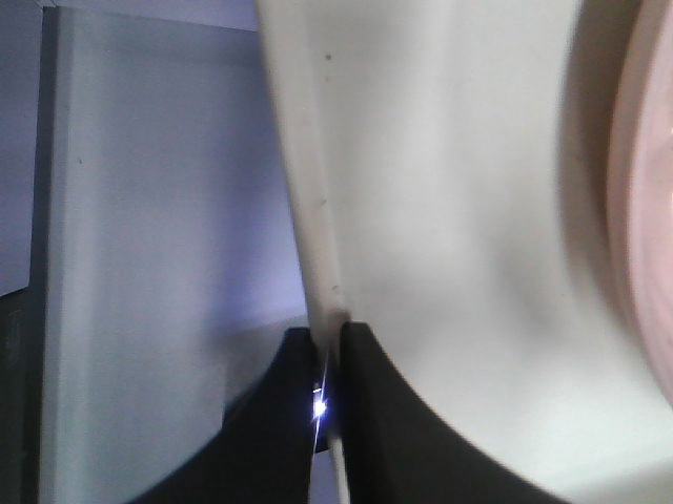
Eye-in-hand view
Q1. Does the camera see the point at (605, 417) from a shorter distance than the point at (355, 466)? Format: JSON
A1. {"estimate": false}

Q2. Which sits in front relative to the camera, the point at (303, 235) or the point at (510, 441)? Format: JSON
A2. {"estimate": "point at (303, 235)"}

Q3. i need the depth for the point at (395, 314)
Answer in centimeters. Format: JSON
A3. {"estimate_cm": 13.1}

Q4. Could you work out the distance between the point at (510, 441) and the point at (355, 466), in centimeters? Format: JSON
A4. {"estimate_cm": 8.8}

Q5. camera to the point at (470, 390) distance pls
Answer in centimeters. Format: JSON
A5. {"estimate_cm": 14.5}

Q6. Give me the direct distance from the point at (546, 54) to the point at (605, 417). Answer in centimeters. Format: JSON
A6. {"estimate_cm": 11.3}

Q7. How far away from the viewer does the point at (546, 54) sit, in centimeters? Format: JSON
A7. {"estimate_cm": 12.7}

